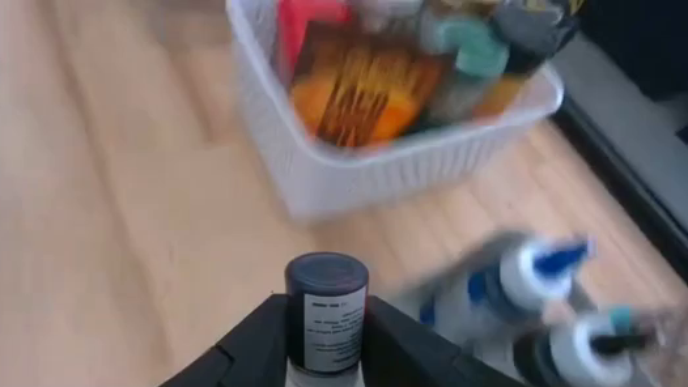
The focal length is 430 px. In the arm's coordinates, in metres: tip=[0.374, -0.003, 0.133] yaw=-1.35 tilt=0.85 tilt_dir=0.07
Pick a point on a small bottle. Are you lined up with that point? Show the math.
Small bottle: at (326, 307)
Spot straight below the gripper: (331, 309)
Offset right in the image ≈ -0.006 m
Offset up in the image ≈ -0.006 m
Image right, in the arm's axes = (cos(yaw), sin(yaw)) = (cos(-1.35), sin(-1.35)) = (0.219, -0.976)
Image up, in the arm's axes = (-sin(yaw), cos(yaw)) = (0.976, 0.219)
Move = offset right * image right + offset up * image up = -0.006 * (0.219, -0.976) + (-0.006) * (0.976, 0.219) = (-0.007, 0.005) m
Goal = tip + move = (0.374, -0.003) + (-0.007, 0.005) = (0.367, 0.002) m
Distance to move = sqrt((-0.007)^2 + 0.005^2) = 0.009 m
Lined up (within 0.02 m)? 0.009 < 0.02, so yes
